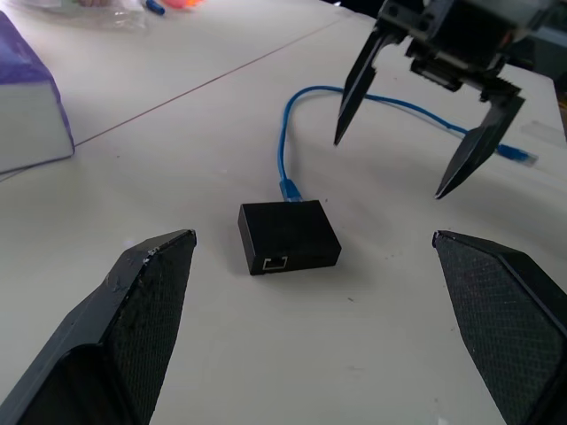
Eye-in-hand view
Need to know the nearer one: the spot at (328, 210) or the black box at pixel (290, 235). Looks like the black box at pixel (290, 235).
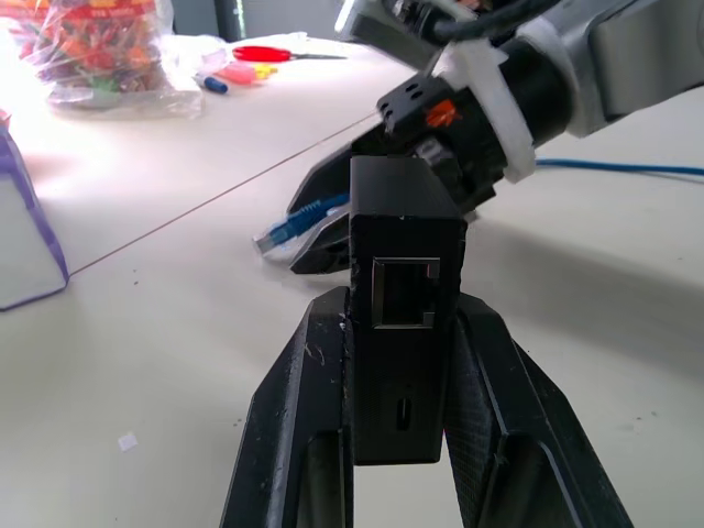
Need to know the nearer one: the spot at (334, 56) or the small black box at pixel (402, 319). Looks like the small black box at pixel (402, 319).
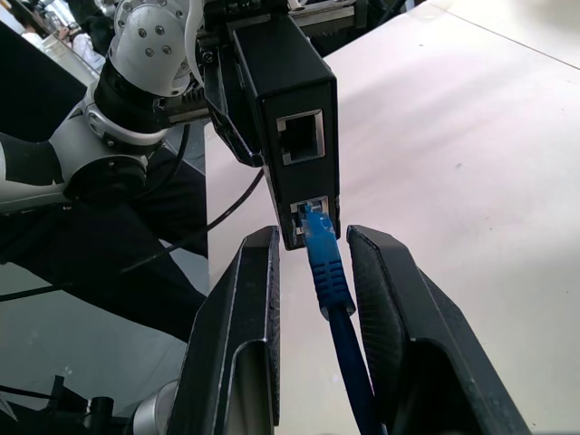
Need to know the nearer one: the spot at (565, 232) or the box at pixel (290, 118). Looks like the box at pixel (290, 118).
